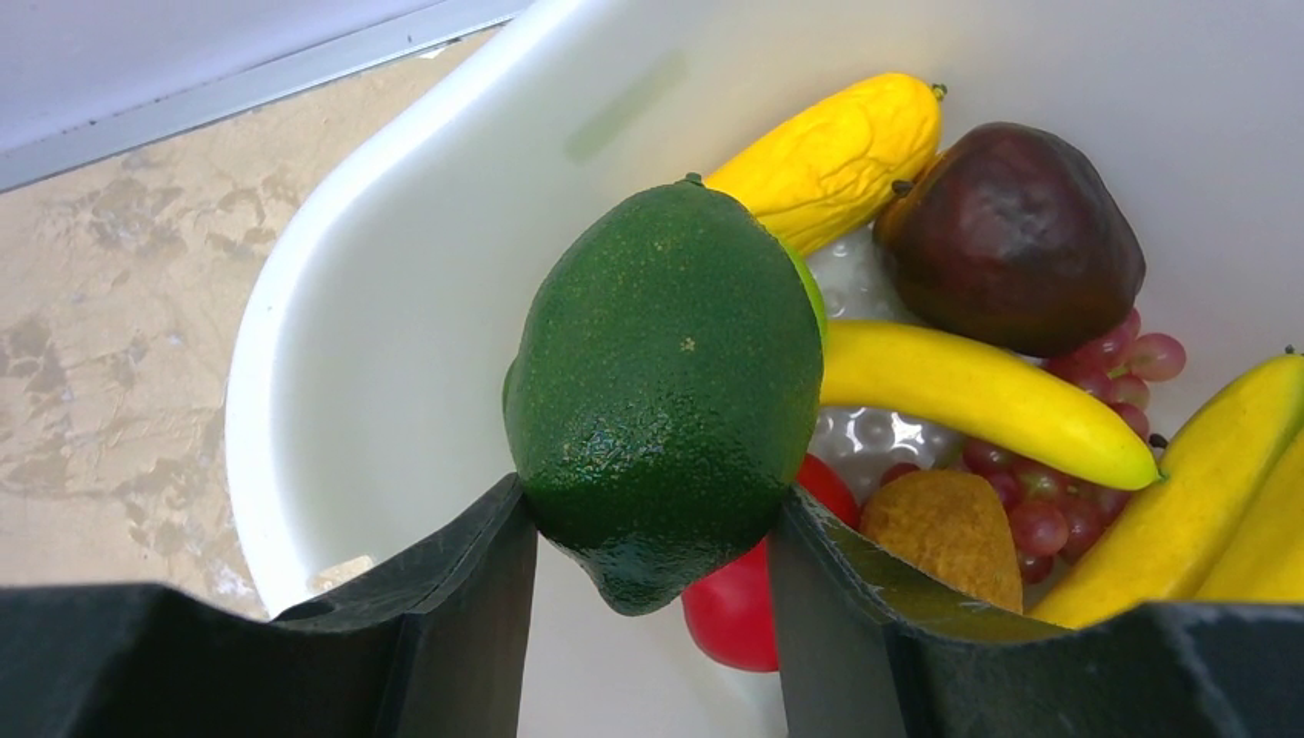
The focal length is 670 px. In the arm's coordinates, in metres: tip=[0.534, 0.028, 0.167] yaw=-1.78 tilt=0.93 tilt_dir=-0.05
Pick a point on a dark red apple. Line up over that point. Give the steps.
Dark red apple: at (1015, 231)
Spot straight below the gripper: (656, 496)
Error right in the image ≈ 0.098 m
Error up in the image ≈ 0.077 m
Image right, in the arm's axes = (cos(yaw), sin(yaw)) = (cos(-1.78), sin(-1.78)) = (-0.208, -0.978)
Image up, in the arm's axes = (-sin(yaw), cos(yaw)) = (0.978, -0.208)
Move = error right × image right + error up × image up = 0.098 × (-0.208, -0.978) + 0.077 × (0.978, -0.208) = (0.055, -0.112) m
Target = tip + move = (0.534, 0.028) + (0.055, -0.112) = (0.589, -0.084) m
Length of the move = √(0.055² + (-0.112)²) = 0.125 m
Lined up before the move (within 0.02 m)? 0.125 ≥ 0.02, so no
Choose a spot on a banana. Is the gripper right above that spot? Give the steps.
Banana: at (971, 392)
Spot straight below the gripper: (656, 496)
Error right in the image ≈ 0.087 m
Error up in the image ≈ 0.029 m
Image right, in the arm's axes = (cos(yaw), sin(yaw)) = (cos(-1.78), sin(-1.78)) = (-0.208, -0.978)
Image up, in the arm's axes = (-sin(yaw), cos(yaw)) = (0.978, -0.208)
Move = error right × image right + error up × image up = 0.087 × (-0.208, -0.978) + 0.029 × (0.978, -0.208) = (0.010, -0.091) m
Target = tip + move = (0.534, 0.028) + (0.010, -0.091) = (0.544, -0.063) m
Length of the move = √(0.010² + (-0.091)²) = 0.092 m
Lined up (within 0.02 m)? 0.092 ≥ 0.02, so no
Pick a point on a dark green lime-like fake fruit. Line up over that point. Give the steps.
Dark green lime-like fake fruit: at (669, 386)
Spot straight below the gripper: (656, 496)
Error right in the image ≈ 0.011 m
Error up in the image ≈ 0.021 m
Image right, in the arm's axes = (cos(yaw), sin(yaw)) = (cos(-1.78), sin(-1.78)) = (-0.208, -0.978)
Image up, in the arm's axes = (-sin(yaw), cos(yaw)) = (0.978, -0.208)
Move = error right × image right + error up × image up = 0.011 × (-0.208, -0.978) + 0.021 × (0.978, -0.208) = (0.018, -0.015) m
Target = tip + move = (0.534, 0.028) + (0.018, -0.015) = (0.552, 0.013) m
Length of the move = √(0.018² + (-0.015)²) = 0.023 m
Lined up before the move (within 0.02 m)? 0.023 ≥ 0.02, so no
